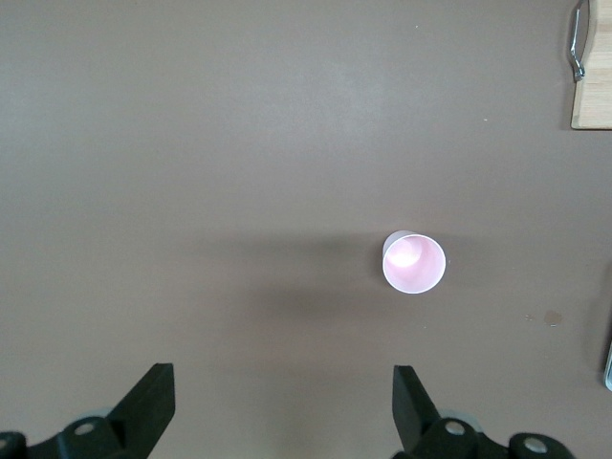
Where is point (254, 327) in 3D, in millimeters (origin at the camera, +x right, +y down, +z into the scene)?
(-84, 145, 574)

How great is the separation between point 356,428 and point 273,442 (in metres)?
0.140

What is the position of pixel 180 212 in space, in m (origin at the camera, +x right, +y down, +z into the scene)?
(-0.190, -0.031, 0.547)

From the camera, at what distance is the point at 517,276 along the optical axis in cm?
53.4

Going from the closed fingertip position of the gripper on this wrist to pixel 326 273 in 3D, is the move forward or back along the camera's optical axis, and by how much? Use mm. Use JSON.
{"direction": "forward", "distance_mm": 387}

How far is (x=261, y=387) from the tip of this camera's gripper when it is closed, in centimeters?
47.2

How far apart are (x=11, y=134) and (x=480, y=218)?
0.691m

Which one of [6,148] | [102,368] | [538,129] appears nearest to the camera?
[538,129]

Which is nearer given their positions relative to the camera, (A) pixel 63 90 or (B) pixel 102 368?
(A) pixel 63 90

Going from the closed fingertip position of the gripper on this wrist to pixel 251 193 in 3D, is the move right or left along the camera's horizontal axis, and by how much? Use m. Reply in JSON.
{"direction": "left", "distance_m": 0.072}

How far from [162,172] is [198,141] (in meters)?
0.072

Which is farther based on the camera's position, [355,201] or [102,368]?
[102,368]

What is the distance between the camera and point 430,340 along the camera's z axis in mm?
561

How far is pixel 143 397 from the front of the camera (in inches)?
4.84

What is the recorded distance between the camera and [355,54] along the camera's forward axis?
49.2cm

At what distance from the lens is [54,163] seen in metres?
0.545

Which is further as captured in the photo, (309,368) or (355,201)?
(309,368)

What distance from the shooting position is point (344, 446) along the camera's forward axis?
1.981ft

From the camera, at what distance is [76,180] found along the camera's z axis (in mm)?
548

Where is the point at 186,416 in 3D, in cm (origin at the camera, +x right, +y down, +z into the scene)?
(-20.3, 30.4, 61.2)

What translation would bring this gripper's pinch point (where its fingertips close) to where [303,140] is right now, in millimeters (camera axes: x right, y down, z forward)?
(3, -193, 352)

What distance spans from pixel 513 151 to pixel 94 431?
0.551m

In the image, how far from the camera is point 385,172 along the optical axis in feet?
1.701

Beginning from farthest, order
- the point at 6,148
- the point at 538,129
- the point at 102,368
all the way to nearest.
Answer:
the point at 102,368
the point at 6,148
the point at 538,129

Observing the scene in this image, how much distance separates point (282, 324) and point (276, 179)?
0.726 feet

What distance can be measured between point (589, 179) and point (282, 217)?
16.82 inches

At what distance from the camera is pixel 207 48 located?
0.502 meters
